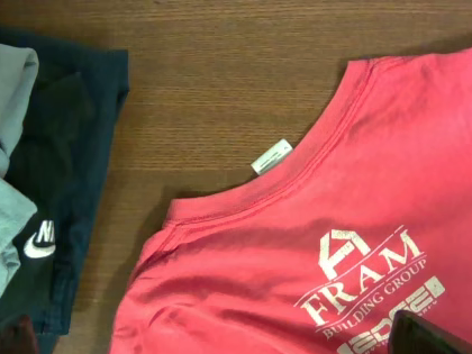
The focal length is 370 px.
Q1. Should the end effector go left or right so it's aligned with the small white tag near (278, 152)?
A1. right

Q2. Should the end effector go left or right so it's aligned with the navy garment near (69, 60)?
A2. left

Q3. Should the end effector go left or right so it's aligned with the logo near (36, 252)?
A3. left

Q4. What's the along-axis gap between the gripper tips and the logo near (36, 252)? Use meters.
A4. 0.126 m

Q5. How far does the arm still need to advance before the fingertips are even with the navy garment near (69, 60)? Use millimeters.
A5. 184 mm

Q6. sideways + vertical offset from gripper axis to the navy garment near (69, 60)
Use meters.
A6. left by 0.095 m and up by 0.051 m

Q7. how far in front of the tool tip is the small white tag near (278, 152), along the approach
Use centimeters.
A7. 20.2 cm

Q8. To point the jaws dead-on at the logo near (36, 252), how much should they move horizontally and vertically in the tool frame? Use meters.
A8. left by 0.115 m and down by 0.060 m

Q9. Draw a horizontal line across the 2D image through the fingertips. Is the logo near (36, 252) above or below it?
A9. above

